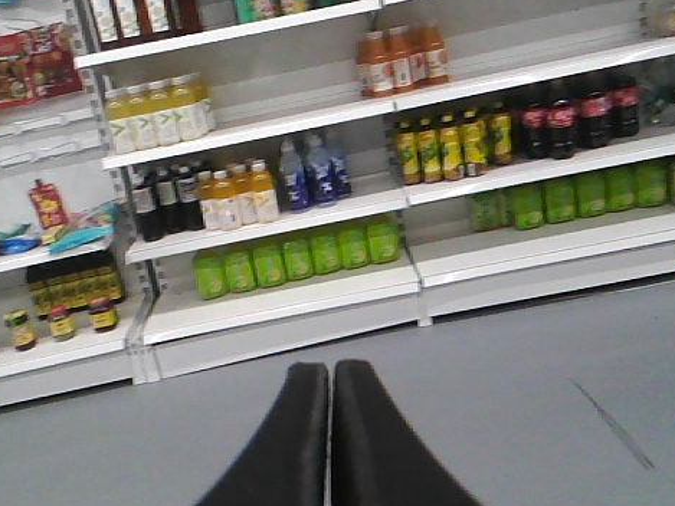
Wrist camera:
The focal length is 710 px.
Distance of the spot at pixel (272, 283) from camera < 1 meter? No.
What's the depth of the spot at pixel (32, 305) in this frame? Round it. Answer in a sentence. The photo places the spot at pixel (32, 305) at a depth of 2.5 meters.
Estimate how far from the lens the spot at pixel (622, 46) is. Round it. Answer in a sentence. The distance from the camera to the spot at pixel (622, 46) is 2.3 meters.
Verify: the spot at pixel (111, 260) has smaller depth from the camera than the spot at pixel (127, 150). No.
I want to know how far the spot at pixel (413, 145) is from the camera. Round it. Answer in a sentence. Looking through the camera, the spot at pixel (413, 145) is about 2.2 meters away.
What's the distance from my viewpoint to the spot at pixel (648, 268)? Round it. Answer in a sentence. The z-distance from the camera to the spot at pixel (648, 268) is 2.2 meters.
